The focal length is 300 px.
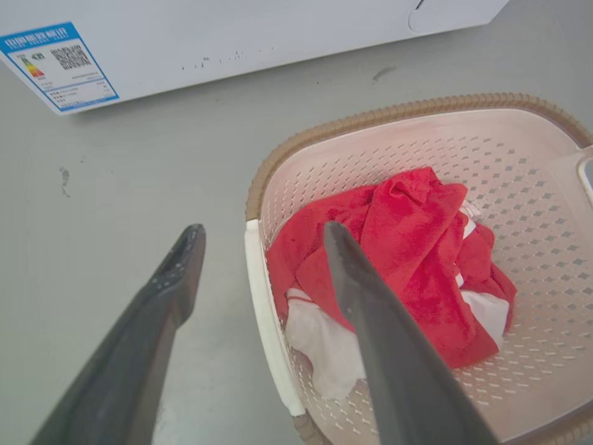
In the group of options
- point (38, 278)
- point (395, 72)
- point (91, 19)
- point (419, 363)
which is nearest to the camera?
point (419, 363)

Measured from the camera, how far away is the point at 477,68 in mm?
520

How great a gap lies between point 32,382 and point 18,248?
0.535 ft

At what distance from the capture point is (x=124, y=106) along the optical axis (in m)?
0.420

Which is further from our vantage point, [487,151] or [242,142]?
[242,142]

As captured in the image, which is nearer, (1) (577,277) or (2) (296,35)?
(1) (577,277)

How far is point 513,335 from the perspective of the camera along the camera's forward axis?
0.320 m

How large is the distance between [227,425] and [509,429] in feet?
0.854

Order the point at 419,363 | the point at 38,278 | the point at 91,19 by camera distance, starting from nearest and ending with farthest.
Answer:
the point at 419,363, the point at 91,19, the point at 38,278

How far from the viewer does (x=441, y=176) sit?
1.201 ft

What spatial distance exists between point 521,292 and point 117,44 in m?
0.505

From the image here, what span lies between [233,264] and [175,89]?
276mm

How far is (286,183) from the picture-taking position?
0.278m

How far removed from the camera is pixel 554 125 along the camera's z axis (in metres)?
0.271

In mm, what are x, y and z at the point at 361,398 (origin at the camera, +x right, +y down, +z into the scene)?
(56, 154, 275)

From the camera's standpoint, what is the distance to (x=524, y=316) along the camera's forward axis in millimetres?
329

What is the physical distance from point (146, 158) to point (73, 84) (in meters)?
0.119

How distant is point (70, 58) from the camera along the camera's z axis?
0.964ft

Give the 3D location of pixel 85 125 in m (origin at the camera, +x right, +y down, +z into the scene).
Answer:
(-0.302, -0.140, 0.407)

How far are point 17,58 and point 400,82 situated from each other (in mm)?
503

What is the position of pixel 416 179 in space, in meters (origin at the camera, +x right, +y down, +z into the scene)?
(0.126, -0.046, 0.329)

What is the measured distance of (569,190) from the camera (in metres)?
0.291

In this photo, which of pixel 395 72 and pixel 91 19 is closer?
pixel 91 19
